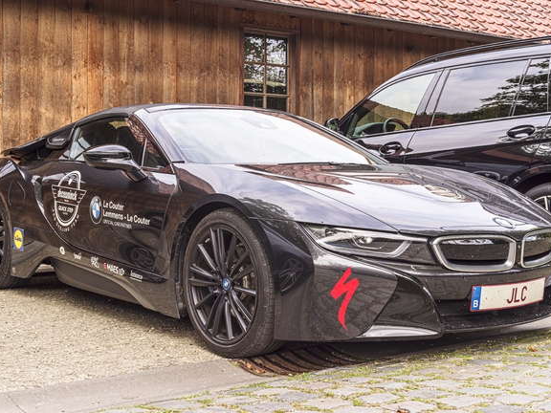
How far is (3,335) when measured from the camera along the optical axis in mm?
4968

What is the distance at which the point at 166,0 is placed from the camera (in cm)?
1029

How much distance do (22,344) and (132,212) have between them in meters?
0.96

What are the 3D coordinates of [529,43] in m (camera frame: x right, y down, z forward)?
(1.94, -1.25, 6.51)

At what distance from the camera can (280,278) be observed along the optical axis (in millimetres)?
4020

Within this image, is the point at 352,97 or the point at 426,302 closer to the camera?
the point at 426,302

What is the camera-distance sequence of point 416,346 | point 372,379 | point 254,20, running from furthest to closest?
point 254,20
point 416,346
point 372,379

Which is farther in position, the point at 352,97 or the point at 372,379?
the point at 352,97

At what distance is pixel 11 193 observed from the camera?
249 inches

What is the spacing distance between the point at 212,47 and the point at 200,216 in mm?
6508

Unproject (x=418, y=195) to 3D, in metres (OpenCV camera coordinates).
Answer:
(0.73, -0.06, 4.36)

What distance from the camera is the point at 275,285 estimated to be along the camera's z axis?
13.3 feet

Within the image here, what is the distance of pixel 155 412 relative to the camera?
10.7 feet

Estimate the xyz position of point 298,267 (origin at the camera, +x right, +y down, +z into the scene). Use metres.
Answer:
(0.11, 0.28, 3.96)

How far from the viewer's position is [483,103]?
6.47 meters

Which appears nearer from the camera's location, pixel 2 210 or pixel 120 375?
pixel 120 375

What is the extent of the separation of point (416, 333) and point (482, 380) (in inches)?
16.2

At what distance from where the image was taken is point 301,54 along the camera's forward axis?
1162cm

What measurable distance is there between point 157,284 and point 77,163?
140cm

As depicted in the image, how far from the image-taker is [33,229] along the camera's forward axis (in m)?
6.03

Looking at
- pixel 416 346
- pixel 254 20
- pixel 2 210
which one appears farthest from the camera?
pixel 254 20

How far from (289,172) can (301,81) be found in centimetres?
723

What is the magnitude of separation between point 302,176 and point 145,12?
6.27 m
